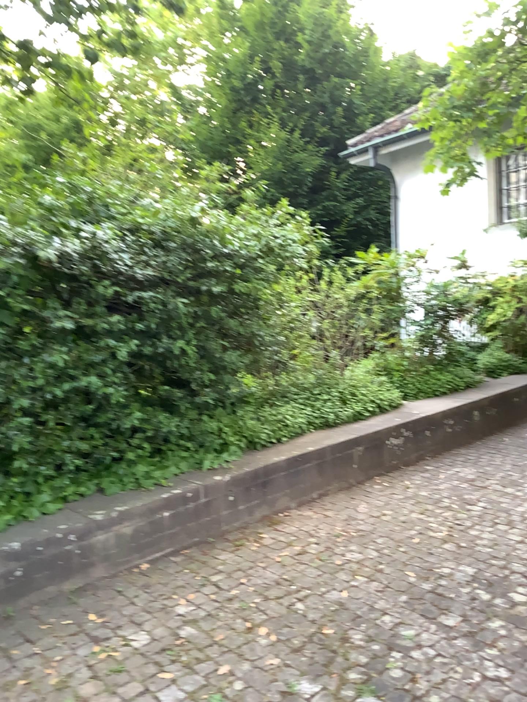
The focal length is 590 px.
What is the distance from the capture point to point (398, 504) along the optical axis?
4.21 metres

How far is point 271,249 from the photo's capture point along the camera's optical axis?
158 inches

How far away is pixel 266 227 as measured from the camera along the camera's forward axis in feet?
12.8

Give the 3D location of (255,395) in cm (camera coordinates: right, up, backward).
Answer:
(-7, -35, -443)

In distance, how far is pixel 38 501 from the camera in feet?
10.8

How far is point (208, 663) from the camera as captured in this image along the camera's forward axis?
241cm

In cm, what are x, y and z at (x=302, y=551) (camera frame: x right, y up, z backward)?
(22, -120, -347)

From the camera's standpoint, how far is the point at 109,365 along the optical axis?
355 centimetres

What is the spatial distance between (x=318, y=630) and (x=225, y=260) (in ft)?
7.47

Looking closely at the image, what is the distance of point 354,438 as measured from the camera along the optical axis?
4.66 metres

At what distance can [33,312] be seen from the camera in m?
3.32

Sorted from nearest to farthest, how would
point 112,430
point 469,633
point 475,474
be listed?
point 469,633
point 112,430
point 475,474

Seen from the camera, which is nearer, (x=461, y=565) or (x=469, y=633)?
(x=469, y=633)

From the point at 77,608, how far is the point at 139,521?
609 millimetres

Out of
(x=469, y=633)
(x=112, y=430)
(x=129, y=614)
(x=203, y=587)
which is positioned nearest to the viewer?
(x=469, y=633)

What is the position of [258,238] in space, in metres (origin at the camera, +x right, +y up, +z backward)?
(-0.04, 0.74, -3.91)

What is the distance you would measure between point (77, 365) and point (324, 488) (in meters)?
2.11

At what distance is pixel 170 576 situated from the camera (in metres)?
3.19

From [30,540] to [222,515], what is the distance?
123cm

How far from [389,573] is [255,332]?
184 cm

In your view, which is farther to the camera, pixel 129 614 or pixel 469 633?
pixel 129 614

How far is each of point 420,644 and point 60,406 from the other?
226 centimetres
